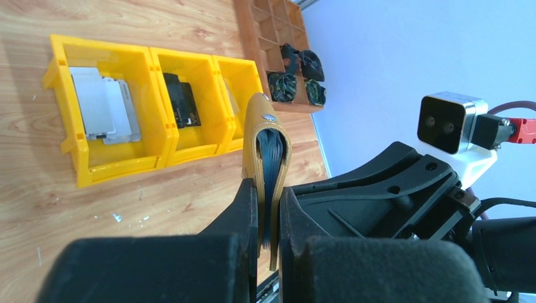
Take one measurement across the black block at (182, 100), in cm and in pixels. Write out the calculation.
True size: about 10.1 cm
Edge pixels: (175, 73), (189, 126)
Apparent size = sqrt((189 - 175)^2 + (126 - 73)^2) = 55 px
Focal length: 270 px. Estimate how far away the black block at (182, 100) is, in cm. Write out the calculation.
Distance from the camera = focal length * true size / apparent size = 270 * 10.1 / 55 = 49.6 cm
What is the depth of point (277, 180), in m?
0.119
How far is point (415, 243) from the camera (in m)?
0.034
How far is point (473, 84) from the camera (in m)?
0.689
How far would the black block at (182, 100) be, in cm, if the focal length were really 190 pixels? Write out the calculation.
Distance from the camera = focal length * true size / apparent size = 190 * 10.1 / 55 = 34.9 cm
